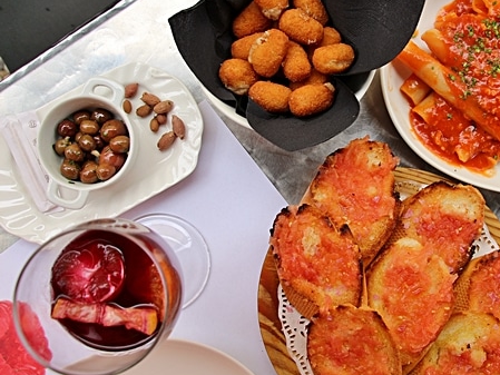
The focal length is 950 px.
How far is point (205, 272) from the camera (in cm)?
77.8
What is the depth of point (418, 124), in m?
0.797
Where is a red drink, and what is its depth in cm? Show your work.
Position in the image: (114, 289)
Edges: (51, 283), (179, 296)
Size in pixels = sqrt((179 - 51)^2 + (296 - 283)^2) = 129 px
Real size: about 9.0 cm
Distance from the camera = focal length * real size / size in pixels = 950 * 9.0 / 129 = 66.3 cm
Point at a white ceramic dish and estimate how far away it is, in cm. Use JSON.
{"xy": [229, 108], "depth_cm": 71.9}
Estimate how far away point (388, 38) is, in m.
0.715
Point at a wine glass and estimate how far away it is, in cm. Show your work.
Position in the image: (109, 292)
Edges: (22, 343), (203, 238)
Size in pixels = sqrt((203 - 22)^2 + (343 - 238)^2) = 209 px
Real size: about 14.5 cm
Distance from the camera = focal length * real size / size in pixels = 950 * 14.5 / 209 = 65.9 cm
